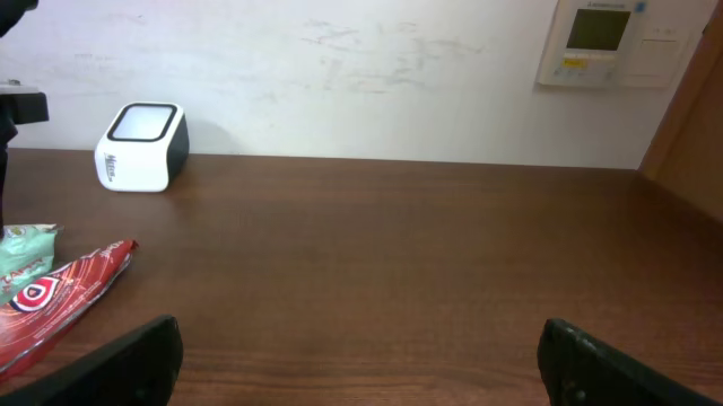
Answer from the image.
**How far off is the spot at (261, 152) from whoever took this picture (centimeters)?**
Around 62 cm.

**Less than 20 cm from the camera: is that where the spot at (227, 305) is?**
No.

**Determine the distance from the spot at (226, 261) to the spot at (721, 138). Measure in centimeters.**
~72 cm

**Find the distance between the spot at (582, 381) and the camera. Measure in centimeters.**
It's about 8 cm away.

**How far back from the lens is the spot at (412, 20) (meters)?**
Somewhere near 0.53 m.

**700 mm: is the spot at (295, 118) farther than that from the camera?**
No.

